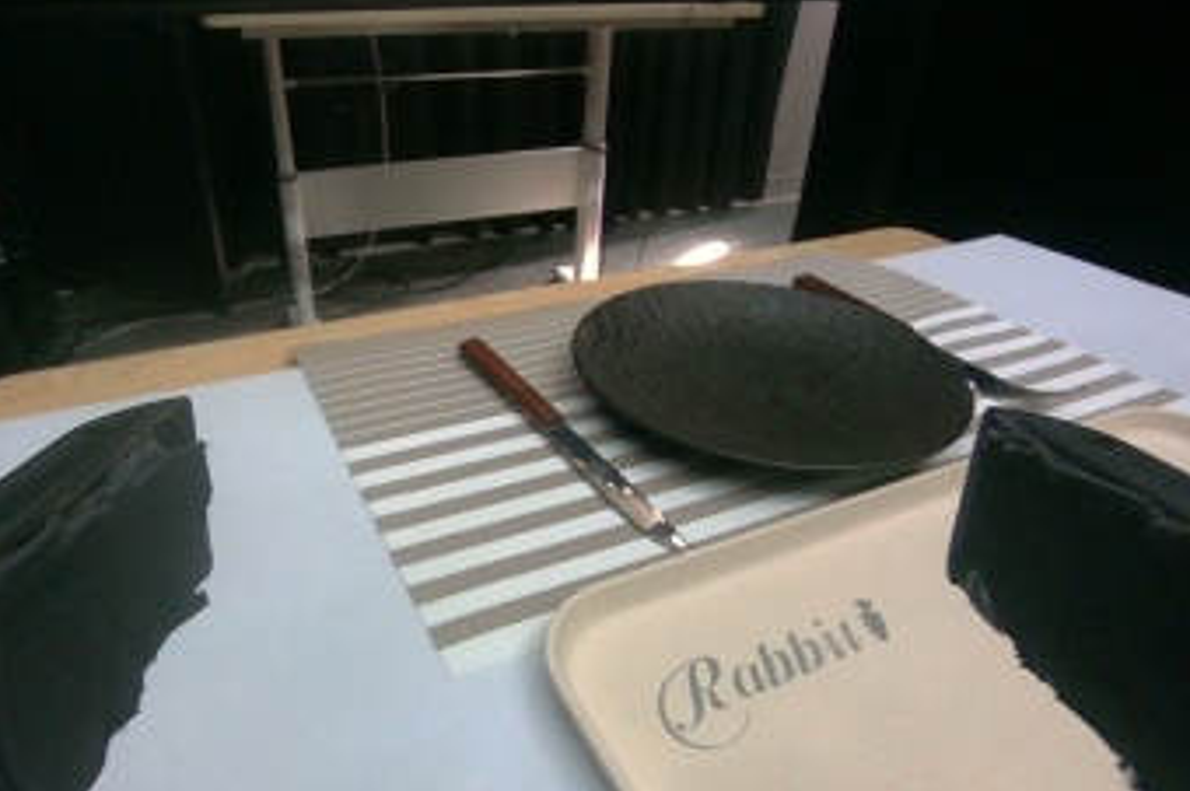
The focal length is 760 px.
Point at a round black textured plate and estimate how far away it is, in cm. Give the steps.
Pixel: (778, 376)
Opposite edges: (574, 351), (970, 400)
Size in pixels = √((970 - 574)² + (400 - 351)²) = 399 px
True size ≈ 20.2 cm
Distance = focal length · true size / size in pixels = 760 · 20.2 / 399 = 38.5 cm
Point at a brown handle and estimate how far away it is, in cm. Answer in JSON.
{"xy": [495, 372], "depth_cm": 42.5}
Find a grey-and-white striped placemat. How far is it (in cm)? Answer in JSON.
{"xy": [498, 530], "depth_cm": 32.6}
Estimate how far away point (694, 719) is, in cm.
24.5
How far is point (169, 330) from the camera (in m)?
1.880
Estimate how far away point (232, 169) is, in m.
1.976
